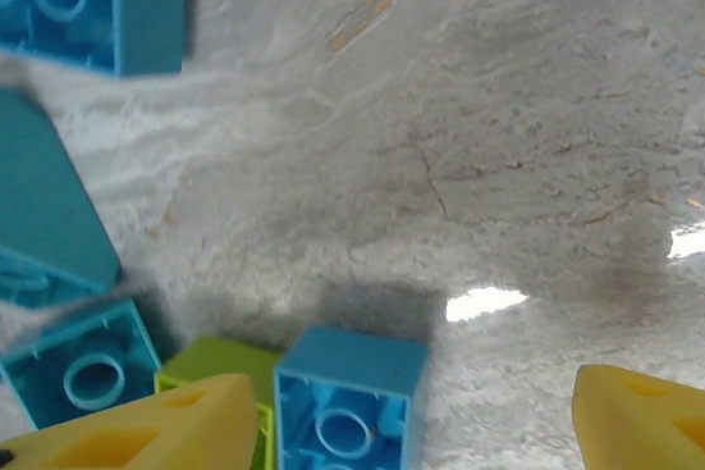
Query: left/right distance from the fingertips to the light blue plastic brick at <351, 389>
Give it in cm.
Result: 1.4cm left
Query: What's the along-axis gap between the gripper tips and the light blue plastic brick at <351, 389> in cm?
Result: 1.6cm
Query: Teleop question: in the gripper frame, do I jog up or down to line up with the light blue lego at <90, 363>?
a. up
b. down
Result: b. down
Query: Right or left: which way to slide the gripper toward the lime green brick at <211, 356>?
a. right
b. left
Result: b. left
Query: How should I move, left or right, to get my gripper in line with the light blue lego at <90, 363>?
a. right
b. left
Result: b. left
